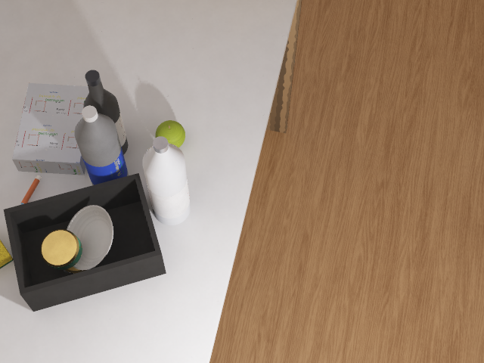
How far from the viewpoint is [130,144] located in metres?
1.92

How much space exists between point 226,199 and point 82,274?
1.289 feet

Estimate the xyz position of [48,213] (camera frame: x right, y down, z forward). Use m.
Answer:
(-0.431, 0.071, 1.768)

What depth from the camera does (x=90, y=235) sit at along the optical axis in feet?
5.77

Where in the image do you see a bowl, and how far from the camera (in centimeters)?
[92, 235], 175.4 centimeters

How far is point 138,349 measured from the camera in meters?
1.70

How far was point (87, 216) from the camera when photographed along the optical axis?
1763 millimetres

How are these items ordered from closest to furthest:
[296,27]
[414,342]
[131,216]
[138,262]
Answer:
[138,262], [131,216], [296,27], [414,342]

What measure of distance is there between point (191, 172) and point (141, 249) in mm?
227

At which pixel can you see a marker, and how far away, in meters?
(31, 190), 1.854 meters

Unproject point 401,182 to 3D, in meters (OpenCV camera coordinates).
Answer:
(0.549, 0.004, 2.729)

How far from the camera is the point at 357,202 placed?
8.840 feet

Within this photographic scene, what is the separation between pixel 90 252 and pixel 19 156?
0.969 ft

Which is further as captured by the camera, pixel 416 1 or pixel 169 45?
pixel 416 1

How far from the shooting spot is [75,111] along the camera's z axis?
1892 millimetres

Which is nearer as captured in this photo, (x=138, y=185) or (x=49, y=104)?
(x=138, y=185)

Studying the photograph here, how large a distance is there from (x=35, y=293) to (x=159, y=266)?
267 mm

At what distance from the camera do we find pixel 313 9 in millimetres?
3055

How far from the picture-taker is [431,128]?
282.6 centimetres
